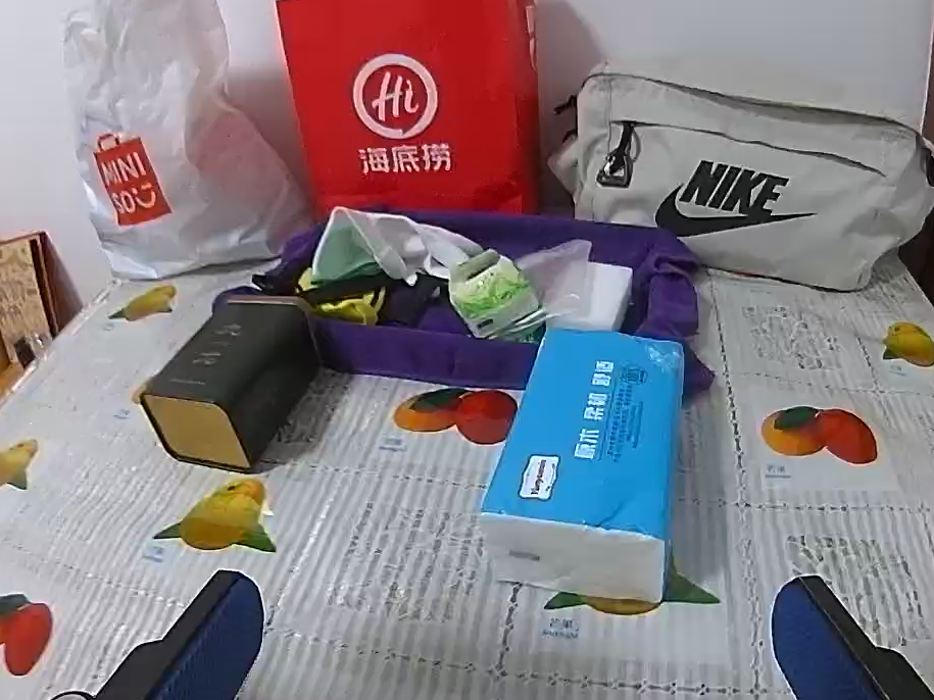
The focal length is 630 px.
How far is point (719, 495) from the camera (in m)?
0.356
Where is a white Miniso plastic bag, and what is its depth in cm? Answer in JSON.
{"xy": [149, 137], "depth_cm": 48.7}
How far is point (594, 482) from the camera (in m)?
0.293
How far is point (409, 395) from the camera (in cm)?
44.3
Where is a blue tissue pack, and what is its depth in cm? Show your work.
Location: (588, 458)
Endpoints: (500, 456), (674, 470)
Apparent size = sqrt((674 - 500)^2 + (470 - 456)^2) = 175 px
Physical size ≈ 8.6 cm
Depth = focal length * physical size / apparent size = 630 * 8.6 / 175 = 31.0 cm
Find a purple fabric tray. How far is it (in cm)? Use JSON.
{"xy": [425, 351], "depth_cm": 43.9}
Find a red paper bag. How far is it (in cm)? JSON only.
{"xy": [414, 86], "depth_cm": 52.6}
